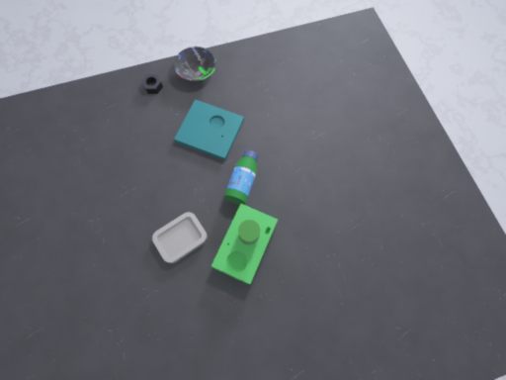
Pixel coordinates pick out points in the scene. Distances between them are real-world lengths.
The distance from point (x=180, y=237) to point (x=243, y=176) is 17 centimeters.
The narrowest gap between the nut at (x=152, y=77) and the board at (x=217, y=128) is 9 centimeters.
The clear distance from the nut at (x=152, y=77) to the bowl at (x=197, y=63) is 4 centimeters.
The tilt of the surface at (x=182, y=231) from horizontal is 0°.
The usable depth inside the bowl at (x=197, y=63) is 3 centimeters.
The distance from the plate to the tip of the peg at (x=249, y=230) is 4 centimeters.
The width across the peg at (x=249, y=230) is 4 centimeters.
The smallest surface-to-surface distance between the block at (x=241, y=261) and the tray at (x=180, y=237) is 3 centimeters.
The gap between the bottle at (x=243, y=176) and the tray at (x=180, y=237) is 7 centimeters.
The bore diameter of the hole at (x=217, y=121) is 3 centimeters.
